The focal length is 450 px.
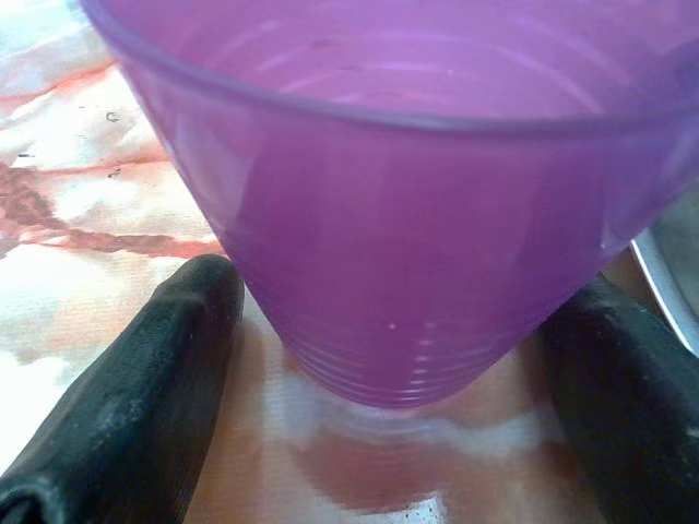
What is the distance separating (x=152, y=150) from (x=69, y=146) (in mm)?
31

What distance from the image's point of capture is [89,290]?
0.114 metres

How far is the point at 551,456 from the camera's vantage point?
0.084 m

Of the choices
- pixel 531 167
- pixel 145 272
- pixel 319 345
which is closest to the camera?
pixel 531 167

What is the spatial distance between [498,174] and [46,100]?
0.193 meters

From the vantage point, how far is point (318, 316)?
2.57 inches

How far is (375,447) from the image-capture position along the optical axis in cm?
8.7

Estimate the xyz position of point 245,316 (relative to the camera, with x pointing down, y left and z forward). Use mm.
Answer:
(14, 26, 107)

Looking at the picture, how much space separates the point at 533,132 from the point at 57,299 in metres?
0.116

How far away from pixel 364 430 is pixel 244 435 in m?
0.024

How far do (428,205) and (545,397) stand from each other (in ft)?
0.198

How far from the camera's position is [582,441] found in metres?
0.072

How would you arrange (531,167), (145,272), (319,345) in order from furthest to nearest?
(145,272), (319,345), (531,167)

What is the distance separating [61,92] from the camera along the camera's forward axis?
0.180 m

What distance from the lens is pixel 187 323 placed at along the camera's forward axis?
0.228 feet

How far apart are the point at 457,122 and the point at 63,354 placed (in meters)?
0.101

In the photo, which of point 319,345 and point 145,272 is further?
point 145,272

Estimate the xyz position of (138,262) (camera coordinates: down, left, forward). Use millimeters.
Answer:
(1, 57, 119)

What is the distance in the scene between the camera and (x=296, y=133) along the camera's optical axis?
52 millimetres

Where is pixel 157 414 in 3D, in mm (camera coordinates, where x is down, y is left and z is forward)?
(21, 25, 58)

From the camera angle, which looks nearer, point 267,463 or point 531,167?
point 531,167

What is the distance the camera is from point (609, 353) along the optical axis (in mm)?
66

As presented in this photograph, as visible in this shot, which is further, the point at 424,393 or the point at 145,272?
the point at 145,272
